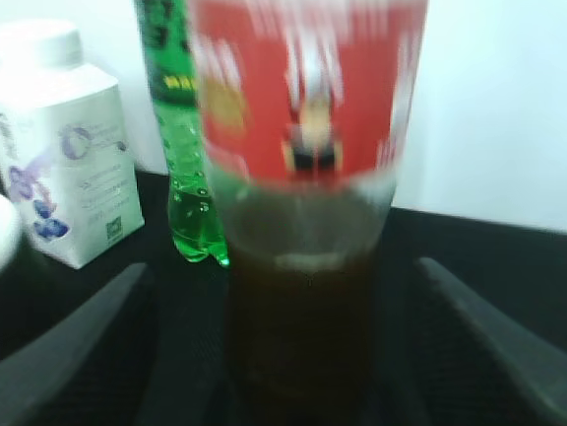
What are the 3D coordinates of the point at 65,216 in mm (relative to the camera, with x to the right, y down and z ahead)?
(-122, 2, 273)

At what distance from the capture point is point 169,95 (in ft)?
0.746

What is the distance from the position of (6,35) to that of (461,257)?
275 mm

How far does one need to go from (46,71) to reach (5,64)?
0.067ft

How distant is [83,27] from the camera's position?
1.124 ft

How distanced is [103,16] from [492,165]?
279 millimetres

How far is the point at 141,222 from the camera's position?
1.062 feet

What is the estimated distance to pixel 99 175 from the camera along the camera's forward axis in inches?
11.07

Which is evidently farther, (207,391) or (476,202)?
(476,202)

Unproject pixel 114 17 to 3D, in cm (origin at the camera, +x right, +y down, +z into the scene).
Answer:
(-11.5, -13.3, 33.0)

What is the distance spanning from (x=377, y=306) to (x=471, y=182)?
0.115 m

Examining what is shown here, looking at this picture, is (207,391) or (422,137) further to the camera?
(422,137)

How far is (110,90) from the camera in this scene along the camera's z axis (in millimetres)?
268

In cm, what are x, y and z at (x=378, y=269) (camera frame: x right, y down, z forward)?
(5.7, 3.4, 29.0)

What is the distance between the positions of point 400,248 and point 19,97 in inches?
9.00

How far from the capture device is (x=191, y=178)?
0.260 metres

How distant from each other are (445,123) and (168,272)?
0.631 ft

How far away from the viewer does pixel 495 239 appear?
31.0 centimetres

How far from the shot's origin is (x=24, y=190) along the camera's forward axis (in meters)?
0.275

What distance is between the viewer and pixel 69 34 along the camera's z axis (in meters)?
0.250
